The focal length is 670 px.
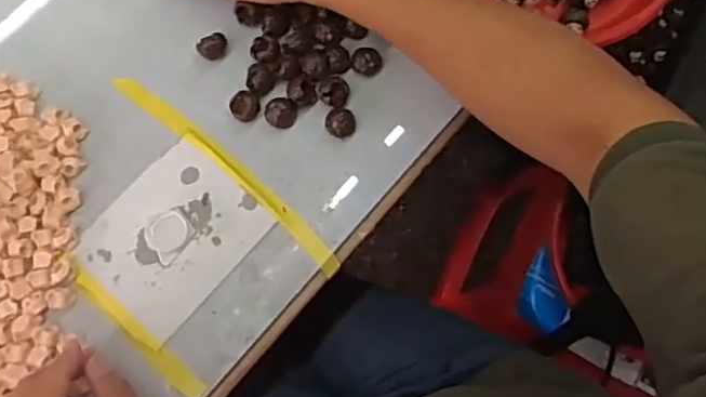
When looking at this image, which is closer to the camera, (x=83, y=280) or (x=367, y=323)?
(x=83, y=280)

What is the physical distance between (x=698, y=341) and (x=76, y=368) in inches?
14.56

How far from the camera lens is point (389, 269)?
1.239 meters

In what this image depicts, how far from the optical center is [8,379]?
0.491 metres

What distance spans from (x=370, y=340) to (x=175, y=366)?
21.9cm

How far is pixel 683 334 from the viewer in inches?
13.68

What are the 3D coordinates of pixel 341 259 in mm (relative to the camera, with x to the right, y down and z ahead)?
(-10, 46, 539)

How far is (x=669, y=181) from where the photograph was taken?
1.231ft

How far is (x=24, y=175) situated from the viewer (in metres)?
0.512

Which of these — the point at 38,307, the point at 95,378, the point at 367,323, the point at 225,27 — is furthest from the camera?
the point at 367,323

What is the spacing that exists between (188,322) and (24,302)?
0.400ft

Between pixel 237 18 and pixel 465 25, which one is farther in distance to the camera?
pixel 237 18

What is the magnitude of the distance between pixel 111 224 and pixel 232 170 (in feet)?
0.338

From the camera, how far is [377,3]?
47.9cm

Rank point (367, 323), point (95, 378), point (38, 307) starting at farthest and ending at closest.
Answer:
point (367, 323) → point (38, 307) → point (95, 378)

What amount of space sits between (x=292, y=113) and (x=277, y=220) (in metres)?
0.089

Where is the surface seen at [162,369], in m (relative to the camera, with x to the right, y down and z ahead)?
(-0.142, 0.125, 0.511)

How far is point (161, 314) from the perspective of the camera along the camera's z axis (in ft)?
1.689

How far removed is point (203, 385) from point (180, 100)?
8.93 inches

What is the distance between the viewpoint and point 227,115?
54.6 cm

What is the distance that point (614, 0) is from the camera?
1.880ft

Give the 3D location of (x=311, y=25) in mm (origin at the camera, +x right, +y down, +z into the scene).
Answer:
(-35, -147, 550)
